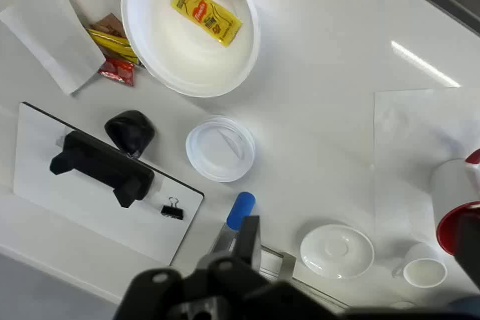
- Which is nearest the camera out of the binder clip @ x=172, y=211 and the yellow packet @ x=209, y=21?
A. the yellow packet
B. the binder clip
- A
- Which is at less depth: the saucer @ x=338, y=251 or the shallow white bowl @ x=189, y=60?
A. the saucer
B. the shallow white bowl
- B
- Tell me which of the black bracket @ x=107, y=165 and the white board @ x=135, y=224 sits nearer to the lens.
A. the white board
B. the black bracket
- B
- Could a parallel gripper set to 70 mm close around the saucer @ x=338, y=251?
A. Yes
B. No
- B
